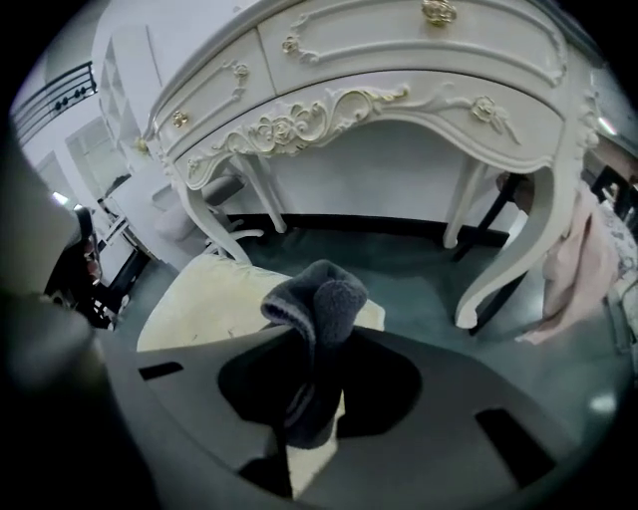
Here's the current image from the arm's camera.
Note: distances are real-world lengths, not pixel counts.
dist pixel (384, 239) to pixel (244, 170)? It comes to 79 centimeters.
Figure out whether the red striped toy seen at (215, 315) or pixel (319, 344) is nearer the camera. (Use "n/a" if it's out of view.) n/a
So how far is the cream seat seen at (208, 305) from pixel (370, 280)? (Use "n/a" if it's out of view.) Approximately 59 centimeters.
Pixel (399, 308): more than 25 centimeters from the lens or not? Yes
